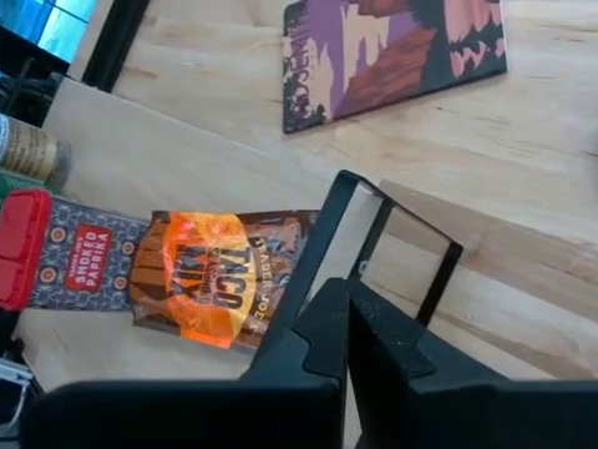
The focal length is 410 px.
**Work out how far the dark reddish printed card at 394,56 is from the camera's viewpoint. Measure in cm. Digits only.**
37.5

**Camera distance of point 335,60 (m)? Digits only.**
0.411

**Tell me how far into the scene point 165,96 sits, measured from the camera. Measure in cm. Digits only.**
58.2

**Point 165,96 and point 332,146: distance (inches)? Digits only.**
12.2

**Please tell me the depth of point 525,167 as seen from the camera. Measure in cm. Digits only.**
29.8

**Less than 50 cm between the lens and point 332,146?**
yes

